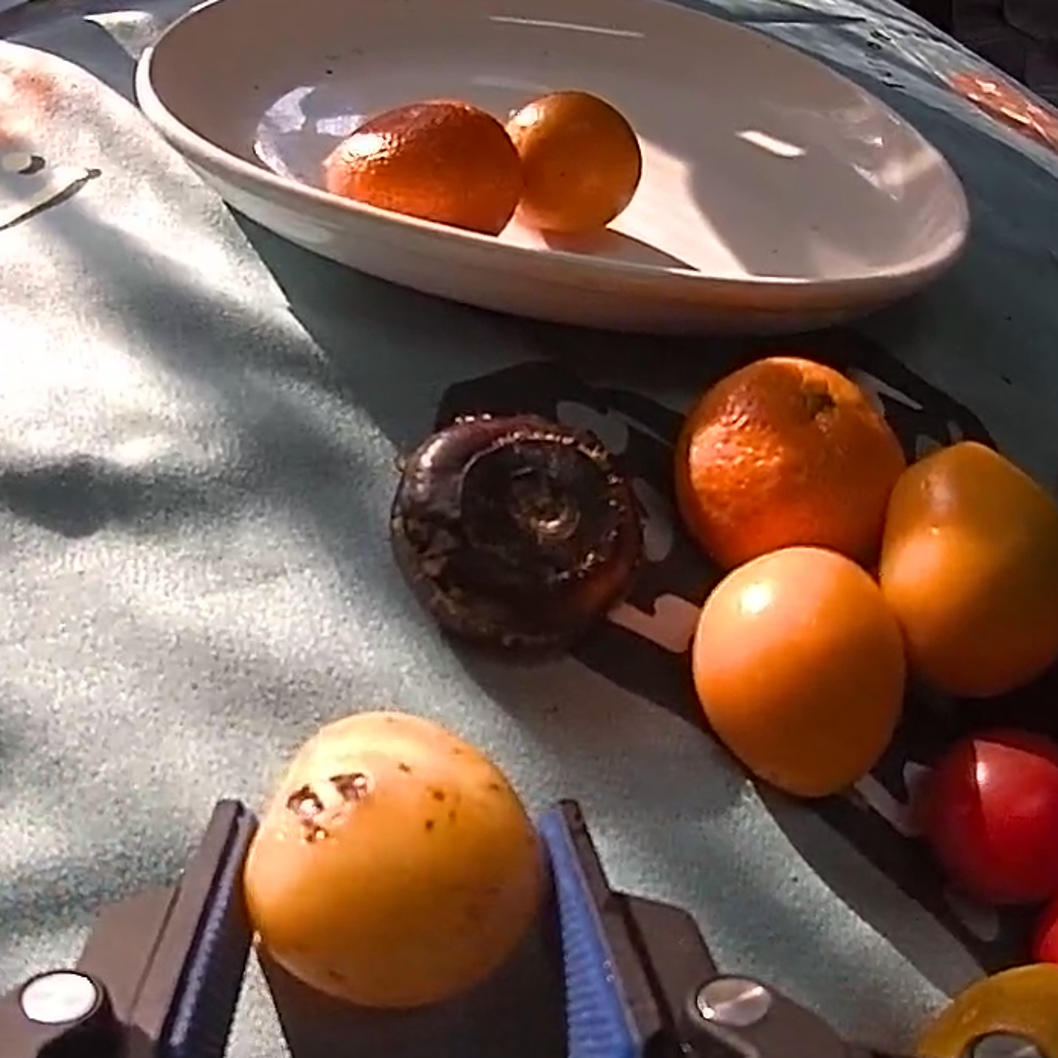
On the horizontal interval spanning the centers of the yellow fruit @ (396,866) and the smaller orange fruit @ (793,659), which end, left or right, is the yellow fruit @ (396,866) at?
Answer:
left
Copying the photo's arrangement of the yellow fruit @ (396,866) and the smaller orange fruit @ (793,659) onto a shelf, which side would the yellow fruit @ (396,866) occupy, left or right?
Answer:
left
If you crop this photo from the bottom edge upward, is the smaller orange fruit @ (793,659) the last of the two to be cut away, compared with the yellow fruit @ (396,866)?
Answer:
yes
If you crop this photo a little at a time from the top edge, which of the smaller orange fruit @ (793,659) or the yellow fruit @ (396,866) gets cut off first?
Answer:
the smaller orange fruit
